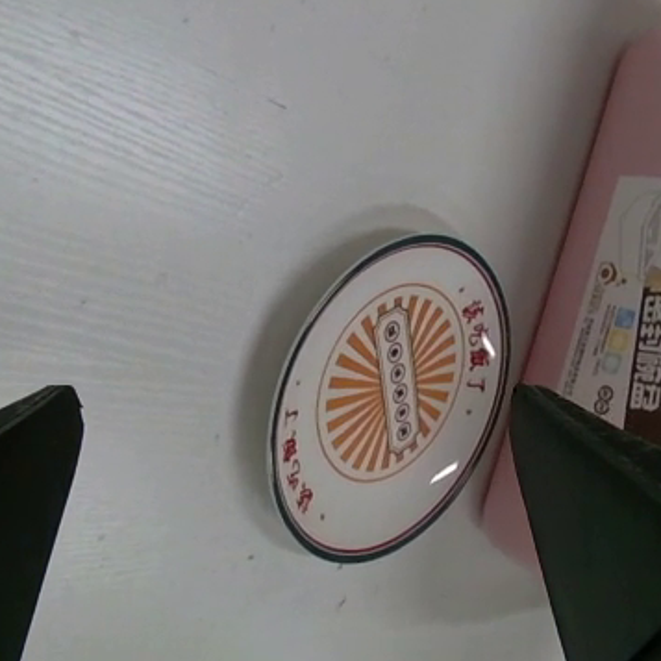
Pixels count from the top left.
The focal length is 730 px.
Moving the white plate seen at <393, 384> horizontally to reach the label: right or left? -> right
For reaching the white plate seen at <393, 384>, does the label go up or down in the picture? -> down
